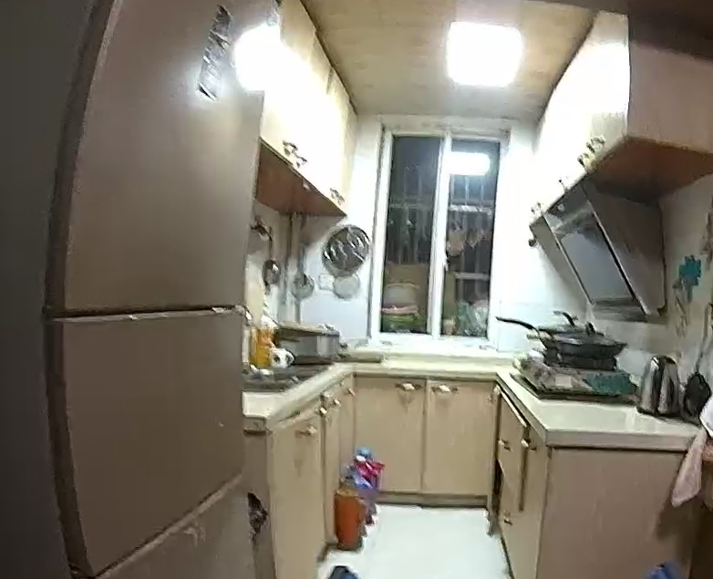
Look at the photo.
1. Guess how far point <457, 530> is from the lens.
103.4 inches
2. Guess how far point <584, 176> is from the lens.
78.4 inches
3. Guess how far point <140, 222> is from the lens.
31.7 inches
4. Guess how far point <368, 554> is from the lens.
92.7 inches
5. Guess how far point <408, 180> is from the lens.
141.1 inches
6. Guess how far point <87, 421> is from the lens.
27.0 inches
